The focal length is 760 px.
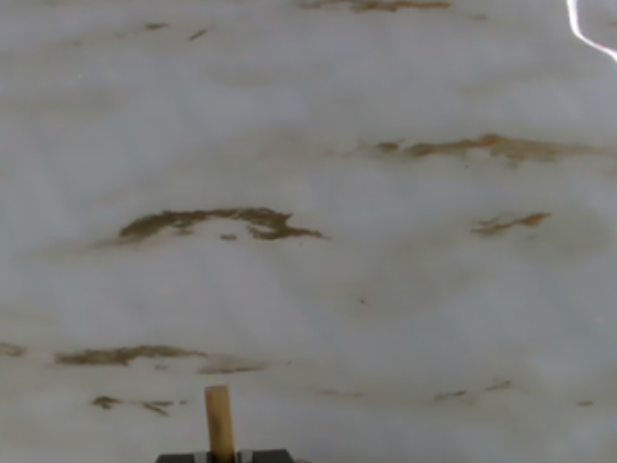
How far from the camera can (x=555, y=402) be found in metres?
0.418

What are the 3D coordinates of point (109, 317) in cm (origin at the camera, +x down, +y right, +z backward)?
(4.6, -10.5, -39.5)

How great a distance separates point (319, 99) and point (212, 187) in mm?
80

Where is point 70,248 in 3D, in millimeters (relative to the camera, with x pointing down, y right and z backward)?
(9, -128, -401)

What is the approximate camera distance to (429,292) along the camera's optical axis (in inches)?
16.66

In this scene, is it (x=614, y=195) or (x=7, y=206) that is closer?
(x=7, y=206)

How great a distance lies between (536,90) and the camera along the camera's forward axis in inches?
18.10

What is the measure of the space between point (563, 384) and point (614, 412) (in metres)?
0.030

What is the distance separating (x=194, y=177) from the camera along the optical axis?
0.420 meters

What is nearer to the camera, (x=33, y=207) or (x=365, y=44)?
(x=33, y=207)

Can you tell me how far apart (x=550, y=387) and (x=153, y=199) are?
0.235m

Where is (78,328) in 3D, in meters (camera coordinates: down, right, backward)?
(0.051, -0.120, -0.391)

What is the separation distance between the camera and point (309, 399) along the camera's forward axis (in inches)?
15.76

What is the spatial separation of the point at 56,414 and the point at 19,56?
0.199m

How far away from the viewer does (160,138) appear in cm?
42.2

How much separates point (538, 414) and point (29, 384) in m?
0.267

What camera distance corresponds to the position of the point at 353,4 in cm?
45.7

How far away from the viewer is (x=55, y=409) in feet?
1.246

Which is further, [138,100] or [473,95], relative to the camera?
[473,95]

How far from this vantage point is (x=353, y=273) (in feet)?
1.377

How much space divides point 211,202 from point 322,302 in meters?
0.082
